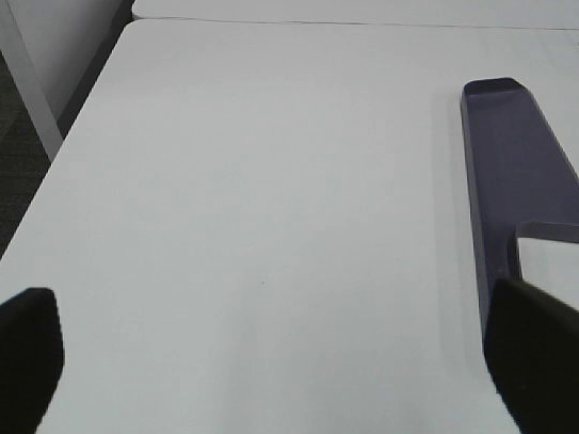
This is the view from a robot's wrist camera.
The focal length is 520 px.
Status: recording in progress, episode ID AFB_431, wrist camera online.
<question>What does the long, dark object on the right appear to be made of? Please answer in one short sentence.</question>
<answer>It appears to be made of plastic.</answer>
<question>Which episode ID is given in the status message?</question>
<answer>AFB_431</answer>
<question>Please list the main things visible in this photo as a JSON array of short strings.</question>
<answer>["white tabletop", "dark rectangular tray-like object", "white object with a black rim", "two black gripper fingers"]</answer>
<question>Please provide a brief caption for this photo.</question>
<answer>Mostly empty white surface viewed between gripper fingers</answer>
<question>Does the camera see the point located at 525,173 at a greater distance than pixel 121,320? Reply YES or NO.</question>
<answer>YES</answer>
